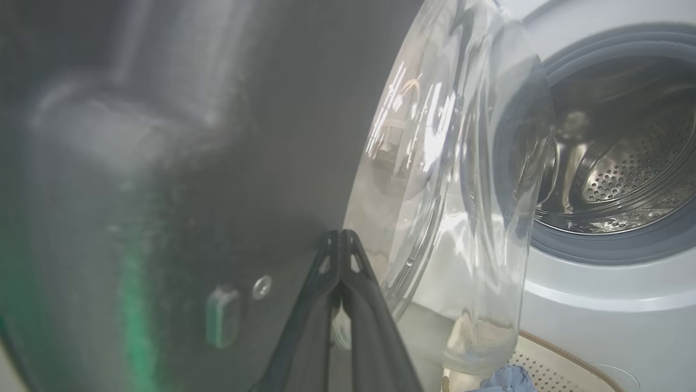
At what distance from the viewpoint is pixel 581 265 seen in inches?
17.01

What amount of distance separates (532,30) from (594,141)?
18.36 inches

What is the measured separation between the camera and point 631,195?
62.5 cm

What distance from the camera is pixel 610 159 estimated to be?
2.052 feet

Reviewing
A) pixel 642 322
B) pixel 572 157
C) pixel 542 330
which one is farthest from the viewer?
pixel 572 157

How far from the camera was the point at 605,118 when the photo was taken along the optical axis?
574 millimetres

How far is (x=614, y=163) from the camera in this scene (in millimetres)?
626

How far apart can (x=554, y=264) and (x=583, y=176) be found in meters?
0.36

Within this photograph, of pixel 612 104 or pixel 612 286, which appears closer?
pixel 612 286

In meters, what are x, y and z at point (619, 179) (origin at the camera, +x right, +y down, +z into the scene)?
(0.668, -0.028, 0.634)

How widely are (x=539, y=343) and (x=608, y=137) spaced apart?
0.49 m

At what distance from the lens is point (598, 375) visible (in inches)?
16.99

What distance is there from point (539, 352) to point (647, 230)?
0.28 metres

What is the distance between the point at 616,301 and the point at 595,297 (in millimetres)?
28

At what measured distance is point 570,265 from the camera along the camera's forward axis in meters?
0.44

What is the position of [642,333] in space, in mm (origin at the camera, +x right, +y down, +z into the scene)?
(473, 228, 401)

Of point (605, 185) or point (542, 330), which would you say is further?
point (605, 185)

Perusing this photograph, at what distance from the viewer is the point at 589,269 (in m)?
0.43

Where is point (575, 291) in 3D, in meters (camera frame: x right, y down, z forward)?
(0.391, 0.172, 0.448)

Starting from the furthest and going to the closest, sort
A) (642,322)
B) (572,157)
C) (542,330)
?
(572,157)
(542,330)
(642,322)

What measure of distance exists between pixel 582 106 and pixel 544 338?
1.618 feet

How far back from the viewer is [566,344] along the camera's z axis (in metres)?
0.47

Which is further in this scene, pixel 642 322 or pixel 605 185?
pixel 605 185
